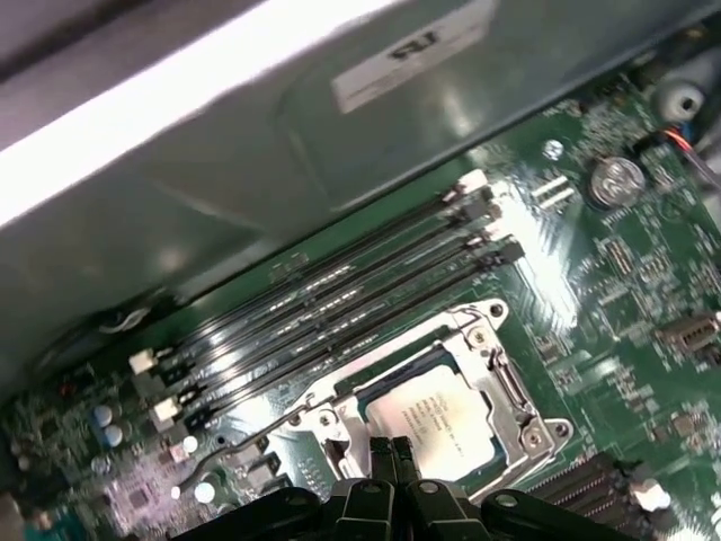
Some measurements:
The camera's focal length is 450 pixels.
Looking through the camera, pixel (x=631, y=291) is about 18 centimetres away.
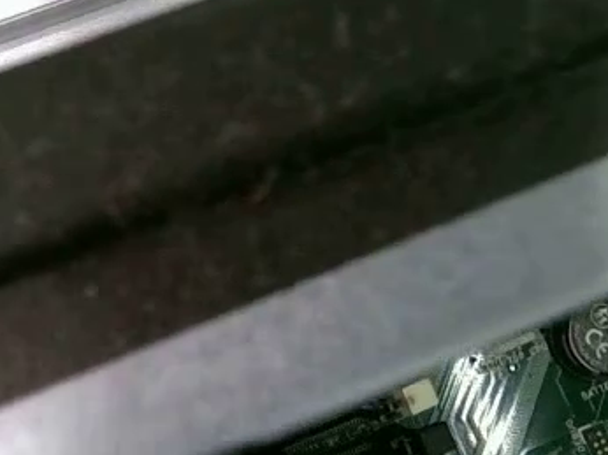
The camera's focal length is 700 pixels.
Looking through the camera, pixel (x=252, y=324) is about 3 centimetres away.
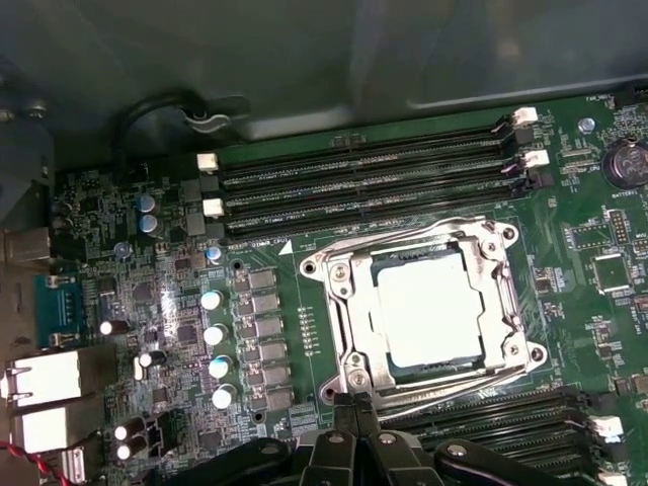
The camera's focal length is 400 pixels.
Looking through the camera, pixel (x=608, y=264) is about 19 centimetres away.
